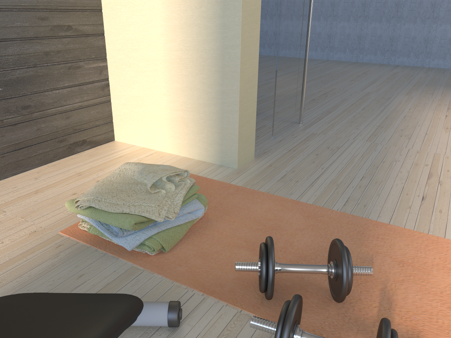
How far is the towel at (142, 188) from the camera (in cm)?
145.1
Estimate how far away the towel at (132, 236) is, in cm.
149.4
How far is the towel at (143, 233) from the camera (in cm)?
151.8
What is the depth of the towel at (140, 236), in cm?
147.7
